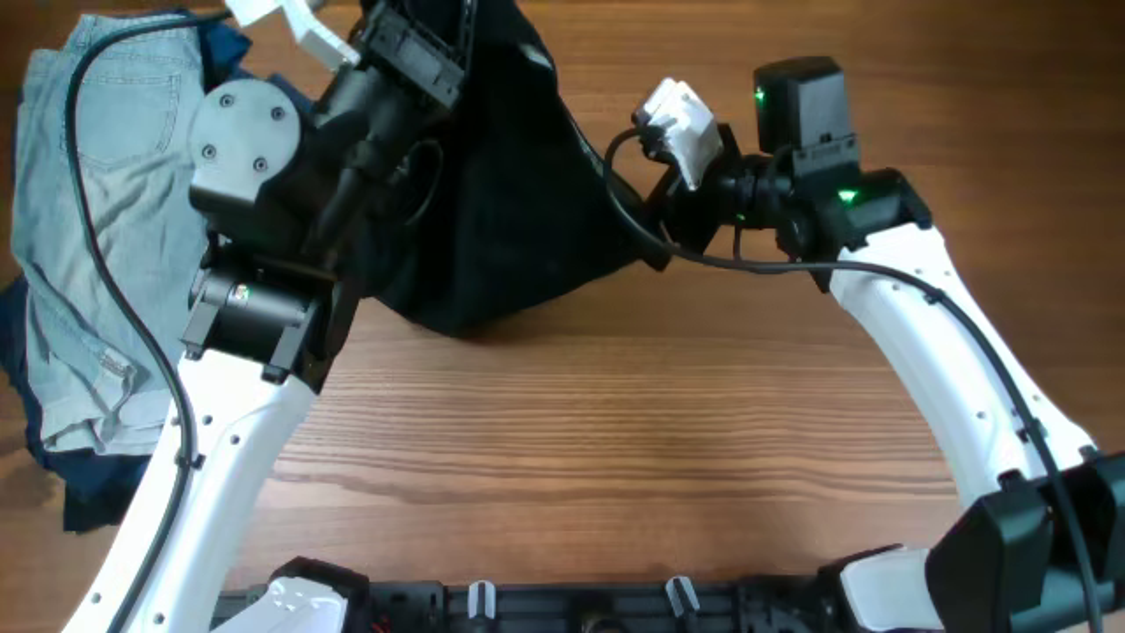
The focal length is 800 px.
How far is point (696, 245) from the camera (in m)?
0.67
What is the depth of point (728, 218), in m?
0.65
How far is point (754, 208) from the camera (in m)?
0.64
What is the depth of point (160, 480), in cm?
41.3
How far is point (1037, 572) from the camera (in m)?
0.41
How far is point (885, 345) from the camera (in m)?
0.52
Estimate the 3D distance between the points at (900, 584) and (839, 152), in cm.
31.6
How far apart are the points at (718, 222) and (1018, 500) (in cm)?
32.8
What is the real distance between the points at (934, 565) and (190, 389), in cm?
43.7
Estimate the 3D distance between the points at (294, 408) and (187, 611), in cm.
11.4
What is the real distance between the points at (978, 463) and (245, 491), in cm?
39.7
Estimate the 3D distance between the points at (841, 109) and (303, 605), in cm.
55.0
